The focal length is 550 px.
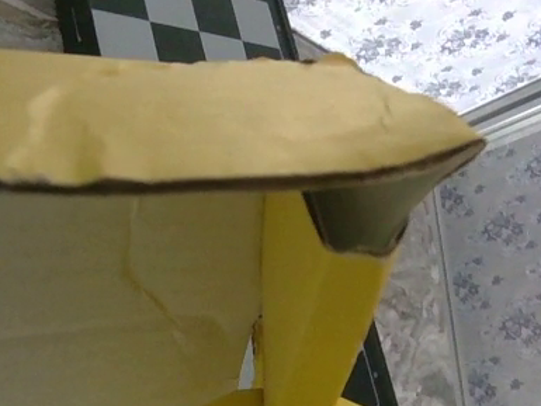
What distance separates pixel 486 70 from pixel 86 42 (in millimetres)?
448

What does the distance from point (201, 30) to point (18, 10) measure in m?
0.116

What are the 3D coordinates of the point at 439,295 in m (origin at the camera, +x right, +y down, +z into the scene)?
(0.172, 0.095, 0.559)

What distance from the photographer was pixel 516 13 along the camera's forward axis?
522 mm

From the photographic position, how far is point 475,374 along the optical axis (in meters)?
0.624

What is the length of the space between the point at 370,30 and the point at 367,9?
0.097ft

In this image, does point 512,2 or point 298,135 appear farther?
point 512,2

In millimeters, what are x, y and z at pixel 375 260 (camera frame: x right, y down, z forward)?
(9, 5, 45)

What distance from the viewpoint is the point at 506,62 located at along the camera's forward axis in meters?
0.591

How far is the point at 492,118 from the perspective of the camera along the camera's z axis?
0.662 meters

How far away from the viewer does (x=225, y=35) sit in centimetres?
39.5

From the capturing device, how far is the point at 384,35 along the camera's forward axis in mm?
545

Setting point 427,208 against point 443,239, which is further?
point 443,239

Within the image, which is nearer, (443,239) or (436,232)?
(436,232)

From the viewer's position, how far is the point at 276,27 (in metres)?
0.440

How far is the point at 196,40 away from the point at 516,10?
32.5 centimetres

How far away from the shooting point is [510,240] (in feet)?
2.076
